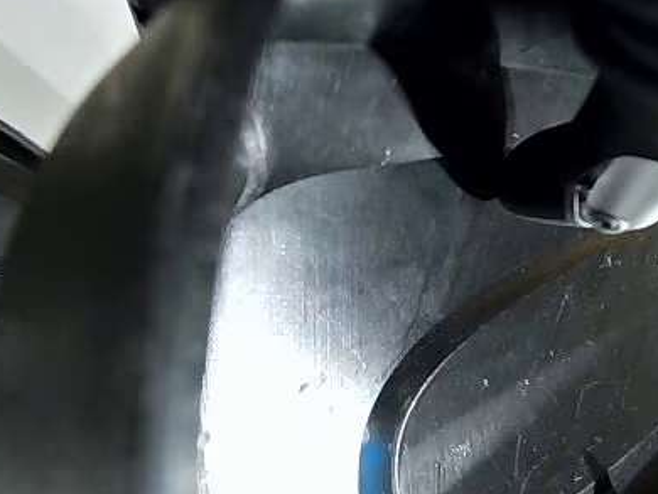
Input: Could you estimate how far the point at [312, 317] is from the camera, in inches? Leave out the unit.
Output: 3.2
Input: At what distance from the camera does the point at [540, 14] appear, in inches? Leave out the unit.
Output: 3.2
Input: What is the depth value of the point at [417, 191], in inches? Leave out the unit.
Output: 3.6
Input: Please determine how far apart the point at [540, 14] and the point at [81, 211] are. I need it in inches. Leave out the unit.
Output: 2.9
Input: Could you tell me how far apart the point at [54, 388] and the point at [393, 334] really are, in inches? Leave out the unit.
Output: 2.3
Input: How do the point at [393, 334] and the point at [81, 211] compare, which is closer to the camera?
Output: point at [81, 211]
Input: Estimate the true distance between the point at [410, 169] and the point at [312, 317]. I need it in inches. Leave out the unit.
Output: 1.2
